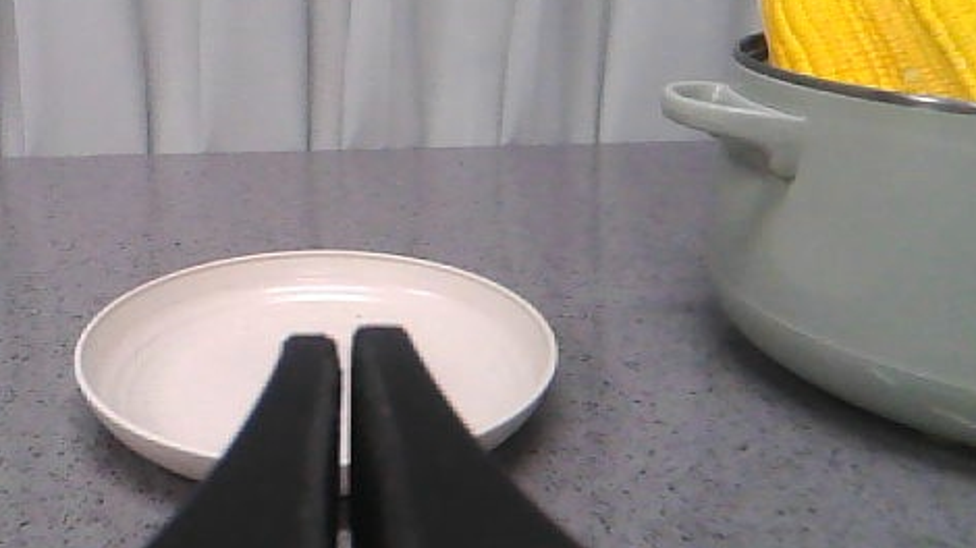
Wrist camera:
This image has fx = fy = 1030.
Q1. How far must the jaws travel forward to reach the level of the white plate in millimeters? Tell me briefly.
A1. Close to 276 millimetres.

Q2. Fingertips: closer than 200 millimetres to the pale green electric pot? (yes/no)
A2. no

Q3. In order to align with the white plate, should the arm translate left or right? Tell me briefly.
A3. Left, as far as I can tell.

